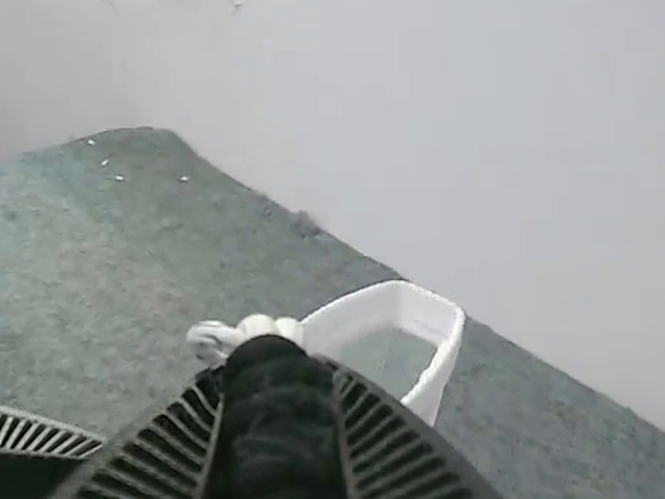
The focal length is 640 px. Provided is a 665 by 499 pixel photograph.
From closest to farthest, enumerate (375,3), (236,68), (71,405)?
(71,405) < (375,3) < (236,68)

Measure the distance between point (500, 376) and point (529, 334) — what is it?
0.182 ft

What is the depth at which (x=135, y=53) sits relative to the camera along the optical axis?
2.613ft

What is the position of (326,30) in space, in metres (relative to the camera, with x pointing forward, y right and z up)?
(0.605, -0.006, 0.208)

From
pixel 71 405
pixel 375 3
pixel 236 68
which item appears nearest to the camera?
pixel 71 405

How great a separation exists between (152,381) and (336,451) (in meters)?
0.38

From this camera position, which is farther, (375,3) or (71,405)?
(375,3)

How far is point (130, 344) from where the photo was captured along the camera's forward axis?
0.48 meters

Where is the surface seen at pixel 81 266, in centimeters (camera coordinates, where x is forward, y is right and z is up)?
(55.5, -21.7, -1.5)

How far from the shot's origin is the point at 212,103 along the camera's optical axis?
28.95 inches

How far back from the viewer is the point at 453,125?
552mm

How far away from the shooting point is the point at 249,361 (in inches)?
4.68

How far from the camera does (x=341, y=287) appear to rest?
1.964ft

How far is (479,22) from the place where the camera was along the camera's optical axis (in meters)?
0.51

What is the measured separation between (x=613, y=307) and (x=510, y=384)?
0.335 ft

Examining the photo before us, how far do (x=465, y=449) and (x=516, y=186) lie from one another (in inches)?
8.53

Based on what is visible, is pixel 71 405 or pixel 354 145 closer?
pixel 71 405

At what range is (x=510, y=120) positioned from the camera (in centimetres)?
51.9

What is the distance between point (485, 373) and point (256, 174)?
0.34m

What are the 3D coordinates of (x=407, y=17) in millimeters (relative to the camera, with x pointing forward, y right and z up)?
(549, 64, 200)

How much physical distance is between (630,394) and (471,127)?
25.6cm

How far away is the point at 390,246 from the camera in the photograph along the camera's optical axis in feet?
2.09

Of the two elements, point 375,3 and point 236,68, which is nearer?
point 375,3
